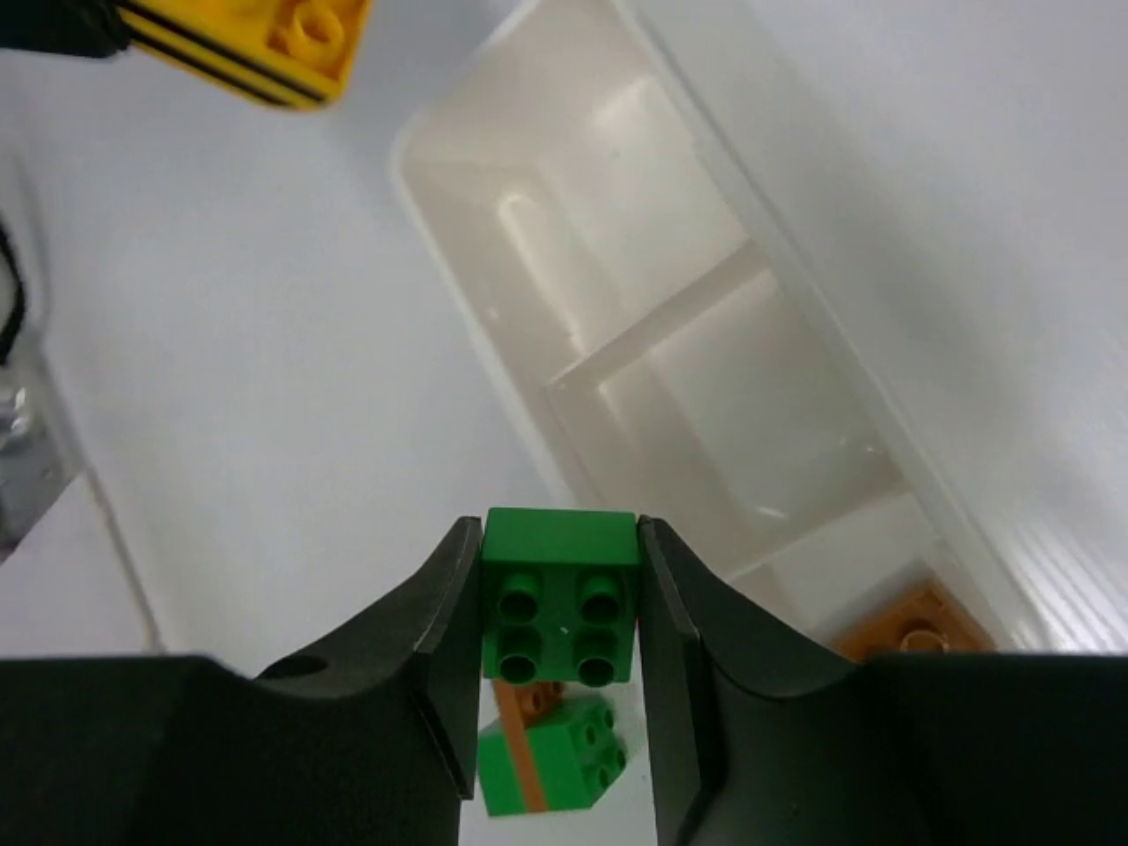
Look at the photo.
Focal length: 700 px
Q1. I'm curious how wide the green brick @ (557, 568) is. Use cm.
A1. ~2.1 cm

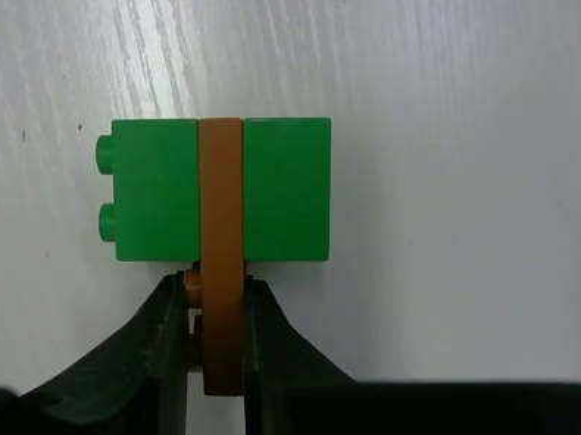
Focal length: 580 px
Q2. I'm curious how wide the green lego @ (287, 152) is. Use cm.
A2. ~1.8 cm

